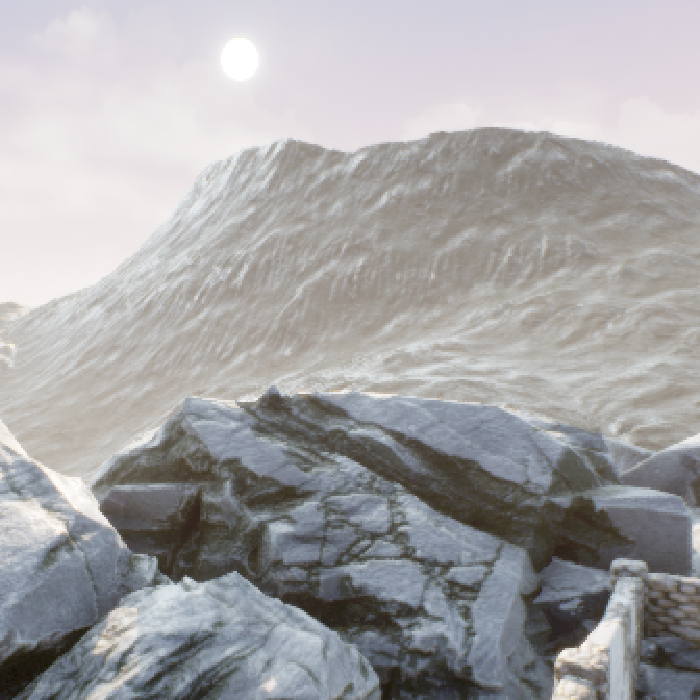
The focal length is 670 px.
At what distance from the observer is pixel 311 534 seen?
16.4 m

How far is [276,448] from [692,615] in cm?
1072

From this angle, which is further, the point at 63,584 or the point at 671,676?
the point at 671,676

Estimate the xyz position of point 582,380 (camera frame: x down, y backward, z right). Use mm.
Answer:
(2749, -54229, 17149)

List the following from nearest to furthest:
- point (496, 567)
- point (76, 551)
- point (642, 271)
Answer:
point (76, 551), point (496, 567), point (642, 271)

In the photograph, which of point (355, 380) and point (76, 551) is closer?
point (76, 551)

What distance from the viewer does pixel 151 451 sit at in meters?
21.2

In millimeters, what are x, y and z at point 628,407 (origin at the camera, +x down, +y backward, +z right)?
(4084, -46148, 17428)

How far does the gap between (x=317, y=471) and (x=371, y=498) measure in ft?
5.63

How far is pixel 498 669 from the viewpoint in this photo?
1379 cm

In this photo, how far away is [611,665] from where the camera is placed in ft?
39.7

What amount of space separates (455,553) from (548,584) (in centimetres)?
310

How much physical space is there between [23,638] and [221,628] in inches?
146

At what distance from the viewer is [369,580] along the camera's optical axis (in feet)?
49.8

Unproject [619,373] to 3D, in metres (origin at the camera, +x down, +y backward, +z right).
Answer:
(2.27, -53.96, 19.68)

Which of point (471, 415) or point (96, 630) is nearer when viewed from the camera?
point (96, 630)

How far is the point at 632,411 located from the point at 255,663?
3888 centimetres

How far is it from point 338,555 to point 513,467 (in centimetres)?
635

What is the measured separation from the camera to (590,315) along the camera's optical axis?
2695 inches

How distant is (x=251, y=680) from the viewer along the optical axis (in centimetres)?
1130

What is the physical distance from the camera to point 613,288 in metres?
76.1

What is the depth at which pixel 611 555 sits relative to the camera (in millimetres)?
18411

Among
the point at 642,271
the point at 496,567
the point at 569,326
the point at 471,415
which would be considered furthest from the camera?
the point at 642,271
